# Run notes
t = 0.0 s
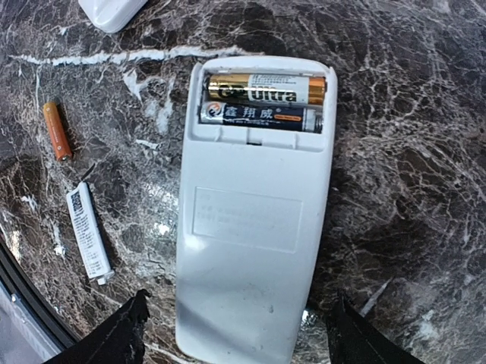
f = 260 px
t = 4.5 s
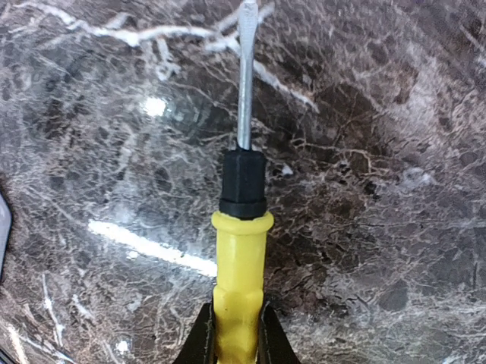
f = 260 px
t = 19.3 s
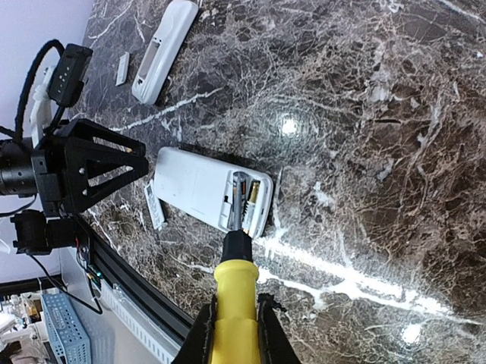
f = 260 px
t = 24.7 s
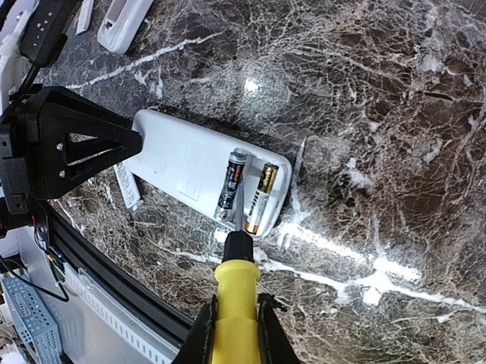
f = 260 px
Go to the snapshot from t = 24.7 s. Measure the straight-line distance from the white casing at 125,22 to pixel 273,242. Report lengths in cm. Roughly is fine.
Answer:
22 cm.
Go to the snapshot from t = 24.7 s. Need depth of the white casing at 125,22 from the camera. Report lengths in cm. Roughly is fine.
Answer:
19 cm.
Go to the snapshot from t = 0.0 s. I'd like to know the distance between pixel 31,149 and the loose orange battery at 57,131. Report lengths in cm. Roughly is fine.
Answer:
5 cm.
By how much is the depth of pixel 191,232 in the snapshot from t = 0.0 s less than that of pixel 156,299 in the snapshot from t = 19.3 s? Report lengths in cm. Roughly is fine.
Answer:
21 cm.
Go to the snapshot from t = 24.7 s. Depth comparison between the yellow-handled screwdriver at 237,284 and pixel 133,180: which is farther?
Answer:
Pixel 133,180.
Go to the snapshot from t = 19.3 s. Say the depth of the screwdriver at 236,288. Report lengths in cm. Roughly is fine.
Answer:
9 cm.
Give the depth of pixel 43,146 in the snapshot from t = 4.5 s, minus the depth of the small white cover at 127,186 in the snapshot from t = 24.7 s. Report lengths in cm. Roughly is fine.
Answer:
-10 cm.
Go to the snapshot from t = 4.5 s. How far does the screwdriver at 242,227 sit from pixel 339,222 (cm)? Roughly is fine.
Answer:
5 cm.
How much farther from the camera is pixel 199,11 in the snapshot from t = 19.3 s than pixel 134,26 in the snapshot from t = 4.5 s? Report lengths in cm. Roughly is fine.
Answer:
14 cm.
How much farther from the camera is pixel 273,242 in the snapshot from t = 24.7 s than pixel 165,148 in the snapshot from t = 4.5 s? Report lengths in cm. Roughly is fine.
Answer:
6 cm.
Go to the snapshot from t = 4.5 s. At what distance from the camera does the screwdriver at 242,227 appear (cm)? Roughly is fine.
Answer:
7 cm.
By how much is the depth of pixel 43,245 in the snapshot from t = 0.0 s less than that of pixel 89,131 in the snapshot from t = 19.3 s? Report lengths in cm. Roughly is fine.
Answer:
7 cm.
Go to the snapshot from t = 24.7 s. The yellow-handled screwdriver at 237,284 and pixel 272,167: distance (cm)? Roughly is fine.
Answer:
7 cm.
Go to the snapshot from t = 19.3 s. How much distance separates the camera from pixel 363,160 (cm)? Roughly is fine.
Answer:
15 cm.
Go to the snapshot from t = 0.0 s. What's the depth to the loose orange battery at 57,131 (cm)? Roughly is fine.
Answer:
13 cm.
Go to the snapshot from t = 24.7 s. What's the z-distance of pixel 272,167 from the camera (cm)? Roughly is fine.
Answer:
14 cm.
